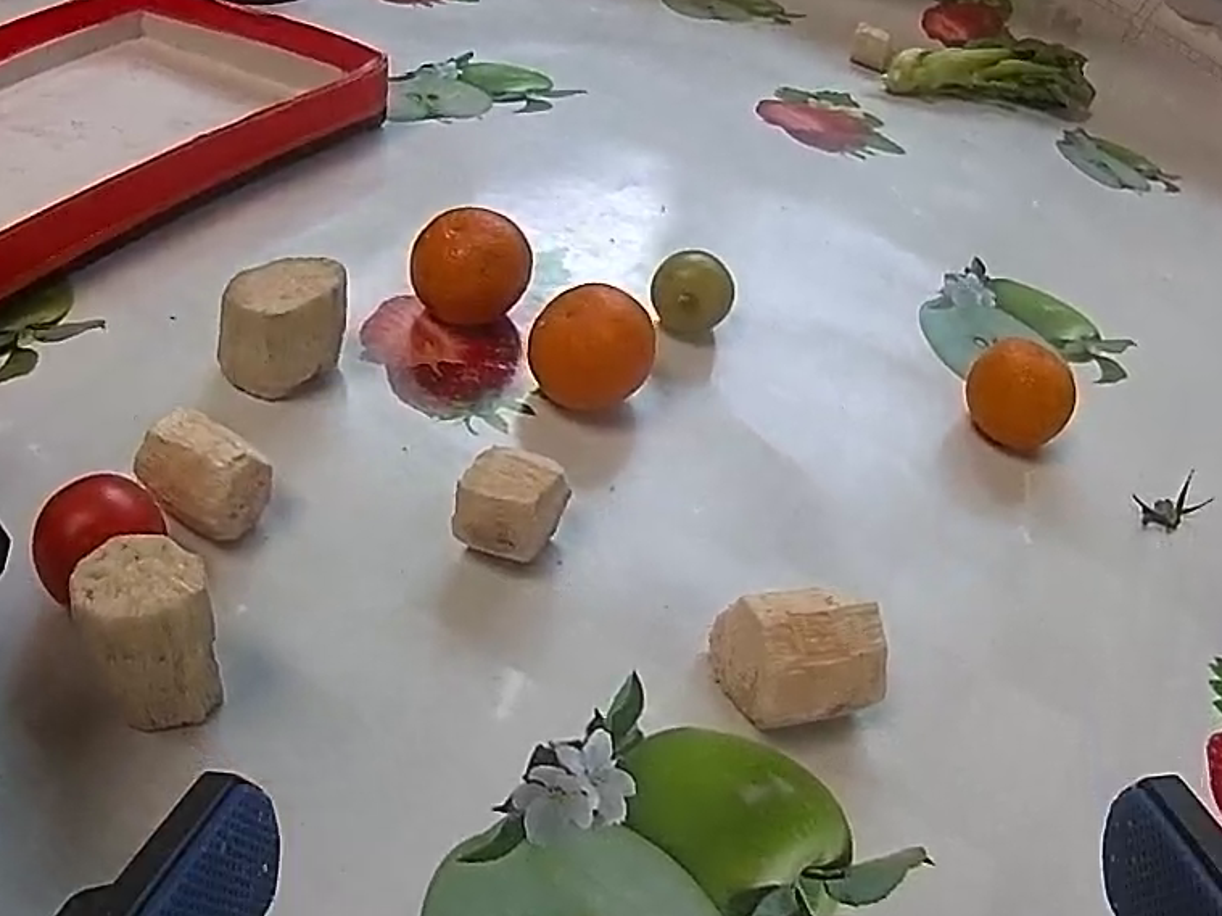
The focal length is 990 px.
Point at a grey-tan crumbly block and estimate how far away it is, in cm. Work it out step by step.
Pixel: (800, 654)
Endpoints: (712, 670), (884, 638)
Apparent size = sqrt((884 - 712)**2 + (670 - 638)**2) = 175 px
True size ~ 3.7 cm
Depth = focal length * true size / apparent size = 990 * 3.7 / 175 = 20.9 cm
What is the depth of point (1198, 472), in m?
0.309
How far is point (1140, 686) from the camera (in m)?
0.233
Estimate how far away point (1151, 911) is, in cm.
9.5
